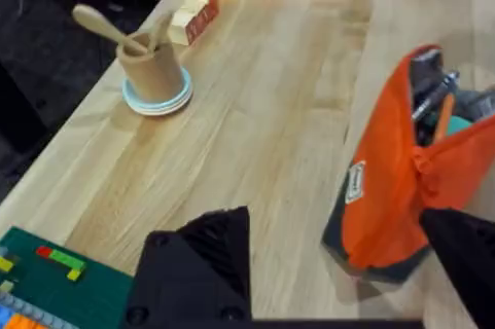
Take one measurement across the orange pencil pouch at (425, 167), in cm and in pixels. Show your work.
Physical span ≈ 10.3 cm
Edge pixels: (362, 136), (474, 192)
Span in the image = √((474 − 362)² + (192 − 136)²) = 125 px
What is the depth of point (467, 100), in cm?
38.3
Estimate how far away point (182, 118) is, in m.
0.435
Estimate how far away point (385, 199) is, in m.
0.276
